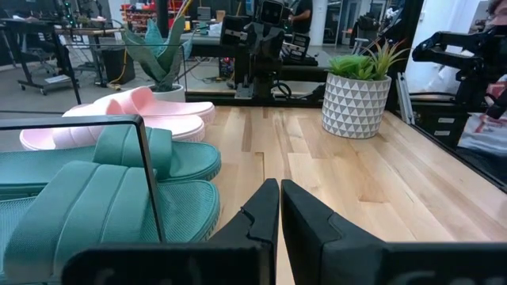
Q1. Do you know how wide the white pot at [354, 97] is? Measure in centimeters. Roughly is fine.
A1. About 15 cm

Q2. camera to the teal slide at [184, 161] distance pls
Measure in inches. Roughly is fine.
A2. About 14 in

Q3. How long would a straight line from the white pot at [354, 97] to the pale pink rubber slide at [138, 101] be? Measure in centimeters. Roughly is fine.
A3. About 52 cm

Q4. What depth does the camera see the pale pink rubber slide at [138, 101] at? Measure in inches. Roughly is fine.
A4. About 22 in

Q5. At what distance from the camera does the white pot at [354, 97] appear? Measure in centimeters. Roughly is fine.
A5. About 66 cm

